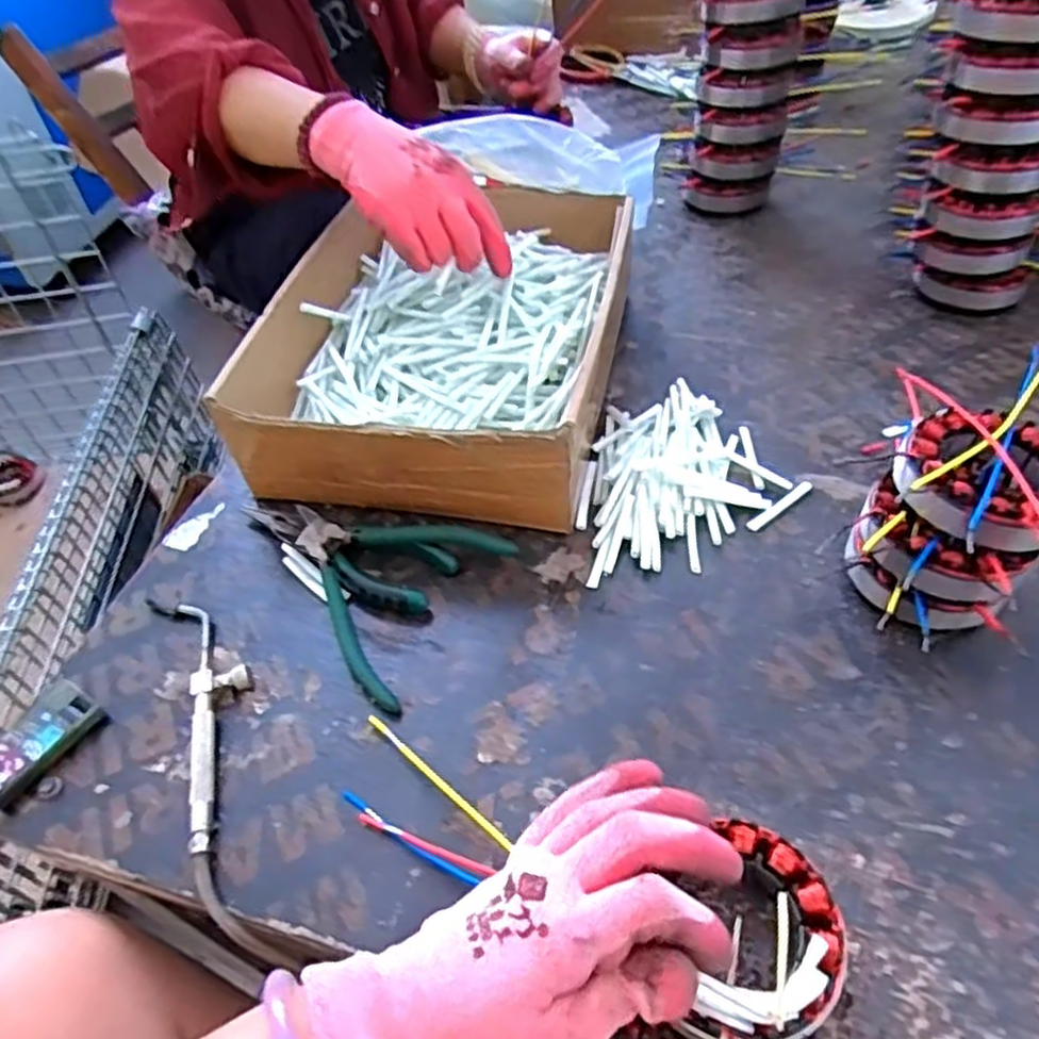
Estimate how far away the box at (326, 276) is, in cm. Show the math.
Edge pixels: (210, 385), (608, 385)
True size ≈ 30.9 cm
Size in the image = 608 - 210 = 398 px
Focal length ≈ 770 px
Distance = focal length * true size / size in the image = 770 * 30.9 / 398 = 59.8 cm
